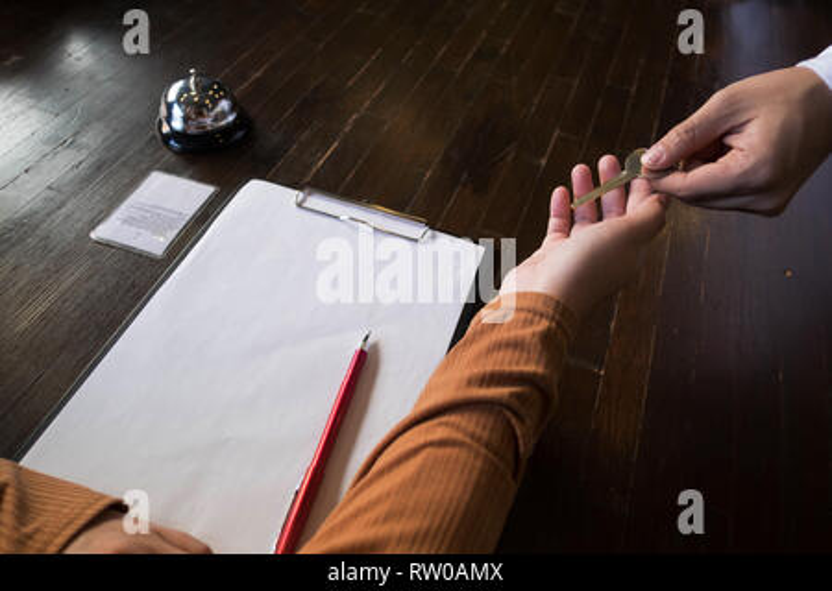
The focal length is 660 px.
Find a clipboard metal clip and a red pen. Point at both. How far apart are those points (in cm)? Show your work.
Clipboard metal clip: at (370, 209), depth ≈ 47.6 cm
Red pen: at (320, 457), depth ≈ 34.7 cm
Offset across the image ≈ 14.9 cm
Depth offset = 47.6 - 34.7 = 12.9 cm
Distance = √(offset across the image² + depth offset²) = √(14.9² + 12.9²) = 19.7 cm
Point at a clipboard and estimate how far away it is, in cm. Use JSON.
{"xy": [252, 370], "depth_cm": 38.4}
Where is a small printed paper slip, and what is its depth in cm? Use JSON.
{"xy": [154, 215], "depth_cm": 48.2}
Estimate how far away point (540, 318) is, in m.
0.361
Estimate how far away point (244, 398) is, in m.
0.373
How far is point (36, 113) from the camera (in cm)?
56.8
